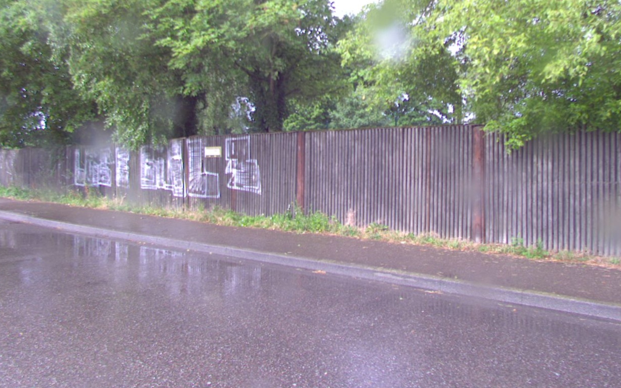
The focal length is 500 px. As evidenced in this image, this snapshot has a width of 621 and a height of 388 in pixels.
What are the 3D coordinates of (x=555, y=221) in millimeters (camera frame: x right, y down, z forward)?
(3810, 414, 7648)

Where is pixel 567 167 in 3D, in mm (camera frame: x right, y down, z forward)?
(3977, -394, 7559)

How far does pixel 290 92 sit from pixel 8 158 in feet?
53.8

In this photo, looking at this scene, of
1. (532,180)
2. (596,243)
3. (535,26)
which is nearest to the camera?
(535,26)

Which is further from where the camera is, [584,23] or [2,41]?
[2,41]

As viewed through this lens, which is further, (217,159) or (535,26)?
(217,159)

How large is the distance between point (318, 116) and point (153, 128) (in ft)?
106

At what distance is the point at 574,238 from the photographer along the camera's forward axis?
7526 millimetres

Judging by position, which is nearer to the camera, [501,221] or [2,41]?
[501,221]

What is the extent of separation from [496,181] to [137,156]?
35.7 feet

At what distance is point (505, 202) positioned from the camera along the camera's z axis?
8.21 meters

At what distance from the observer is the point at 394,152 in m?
9.54

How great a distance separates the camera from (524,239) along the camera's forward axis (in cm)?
757

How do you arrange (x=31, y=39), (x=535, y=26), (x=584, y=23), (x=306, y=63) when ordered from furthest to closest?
(x=31, y=39) → (x=306, y=63) → (x=535, y=26) → (x=584, y=23)

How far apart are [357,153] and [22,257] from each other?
69.5 feet

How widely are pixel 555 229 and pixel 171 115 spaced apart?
12.3 m

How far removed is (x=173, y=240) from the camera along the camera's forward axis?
14.2 meters

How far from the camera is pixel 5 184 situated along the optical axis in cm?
2435

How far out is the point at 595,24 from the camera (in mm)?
5051

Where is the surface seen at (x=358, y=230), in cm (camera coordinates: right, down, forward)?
(93, 68, 966)

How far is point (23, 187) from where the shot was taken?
74.4 ft

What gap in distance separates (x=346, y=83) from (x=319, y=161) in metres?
5.13

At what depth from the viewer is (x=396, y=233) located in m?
9.44
